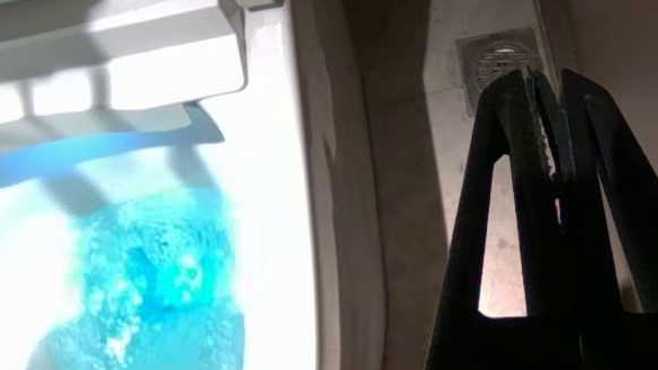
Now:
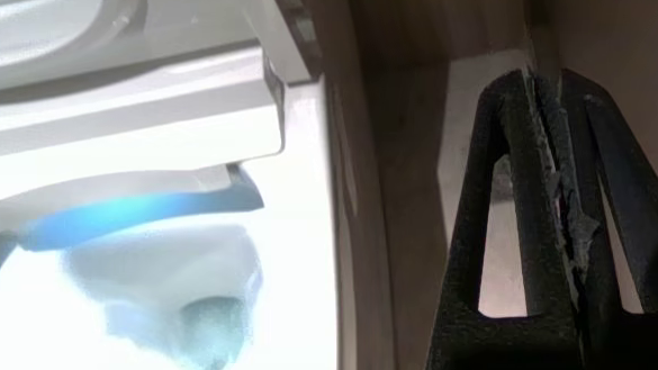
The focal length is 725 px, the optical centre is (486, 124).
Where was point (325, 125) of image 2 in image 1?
[293, 55]
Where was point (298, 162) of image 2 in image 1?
[265, 100]
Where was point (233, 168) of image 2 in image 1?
[190, 105]
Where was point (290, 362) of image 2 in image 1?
[265, 327]
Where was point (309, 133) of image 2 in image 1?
[276, 65]
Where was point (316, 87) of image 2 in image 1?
[281, 10]
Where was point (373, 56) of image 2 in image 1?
out of view
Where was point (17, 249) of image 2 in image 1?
out of view
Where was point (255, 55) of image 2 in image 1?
out of view
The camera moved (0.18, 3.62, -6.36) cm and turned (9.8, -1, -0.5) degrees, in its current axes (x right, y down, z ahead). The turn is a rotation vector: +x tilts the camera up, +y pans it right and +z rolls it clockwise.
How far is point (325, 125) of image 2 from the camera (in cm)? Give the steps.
Same point in image 1: (293, 55)
Lens distortion: small
Corrected for the turn = (293, 55) rotated by (-9.8, 1, 0.5) degrees = (307, 178)
Shift in y = 178 - 125 = 53 px
Pixels from centre = 178 - 124 = 54 px
Depth = (focal length * move down - pixels from centre * move ahead) / shift = (725 * 3.62 - 54 * (-6.36)) / 53 = (2624.5 - (-343.44)) / 53 = 2967.94 / 53 = 56.0 cm
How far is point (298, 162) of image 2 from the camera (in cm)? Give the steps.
Same point in image 1: (265, 100)
Lens distortion: small
Corrected for the turn = (265, 100) rotated by (-9.8, 1, 0.5) degrees = (277, 223)
Shift in y = 223 - 162 = 61 px
Pixels from centre = 223 - 124 = 99 px
Depth = (focal length * move down - pixels from centre * move ahead) / shift = (725 * 3.62 - 99 * (-6.36)) / 61 = (2624.5 - (-629.64)) / 61 = 3254.14 / 61 = 53.3 cm
